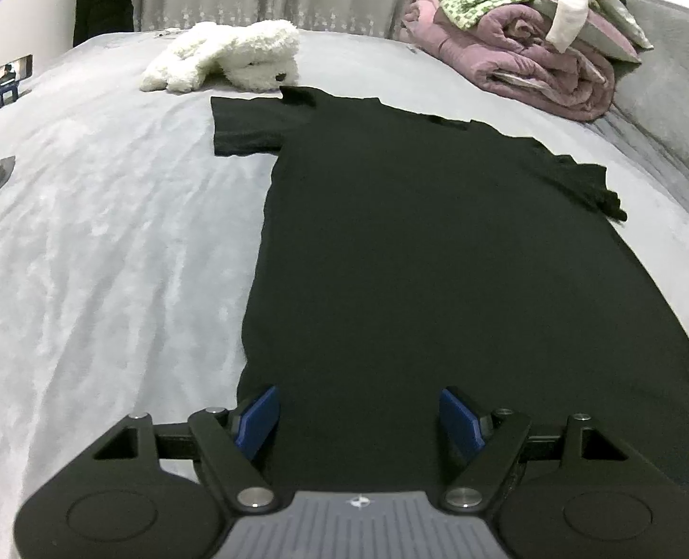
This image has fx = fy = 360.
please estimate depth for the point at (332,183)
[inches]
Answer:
11.8 in
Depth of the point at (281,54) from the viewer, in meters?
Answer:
0.467 m
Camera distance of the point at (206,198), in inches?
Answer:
10.6 in
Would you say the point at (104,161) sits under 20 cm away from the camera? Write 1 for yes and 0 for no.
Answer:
0
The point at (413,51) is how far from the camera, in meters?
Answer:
1.074 m
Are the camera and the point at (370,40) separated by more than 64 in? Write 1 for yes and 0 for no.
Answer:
0
